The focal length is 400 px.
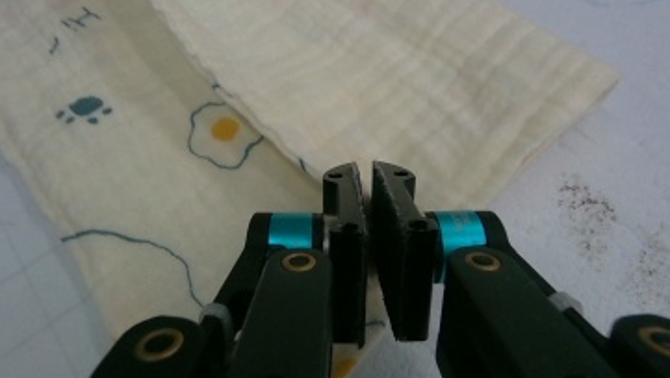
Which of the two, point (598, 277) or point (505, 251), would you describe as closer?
point (505, 251)

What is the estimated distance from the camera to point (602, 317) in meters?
0.110

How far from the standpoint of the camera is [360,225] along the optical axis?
79 millimetres

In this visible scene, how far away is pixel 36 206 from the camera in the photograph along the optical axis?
0.122m

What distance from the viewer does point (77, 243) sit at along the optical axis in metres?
0.117

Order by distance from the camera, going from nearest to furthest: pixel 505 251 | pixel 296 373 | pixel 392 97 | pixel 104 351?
pixel 296 373
pixel 505 251
pixel 104 351
pixel 392 97

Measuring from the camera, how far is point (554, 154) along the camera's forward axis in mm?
133

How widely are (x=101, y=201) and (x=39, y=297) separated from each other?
3.1cm

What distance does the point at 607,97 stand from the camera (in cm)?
14.5

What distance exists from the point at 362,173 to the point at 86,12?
14.6cm

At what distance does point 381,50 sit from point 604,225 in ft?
0.299

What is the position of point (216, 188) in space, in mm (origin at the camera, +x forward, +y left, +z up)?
(127, 38, 0)

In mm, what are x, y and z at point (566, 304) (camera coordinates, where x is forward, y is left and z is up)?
(64, -36, -18)

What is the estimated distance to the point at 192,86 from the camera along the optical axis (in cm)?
14.1

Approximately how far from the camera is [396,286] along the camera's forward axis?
0.265ft

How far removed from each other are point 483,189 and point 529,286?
1.86 inches

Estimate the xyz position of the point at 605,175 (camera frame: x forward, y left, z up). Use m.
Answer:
(0.132, -0.088, 0.005)

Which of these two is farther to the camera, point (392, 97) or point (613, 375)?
point (392, 97)

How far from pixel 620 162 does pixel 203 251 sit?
13.7cm

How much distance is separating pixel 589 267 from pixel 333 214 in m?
0.078

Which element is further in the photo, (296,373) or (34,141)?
(34,141)

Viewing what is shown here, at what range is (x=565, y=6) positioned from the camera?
17.4cm

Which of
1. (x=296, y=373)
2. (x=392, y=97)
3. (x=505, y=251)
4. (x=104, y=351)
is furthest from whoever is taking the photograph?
(x=392, y=97)
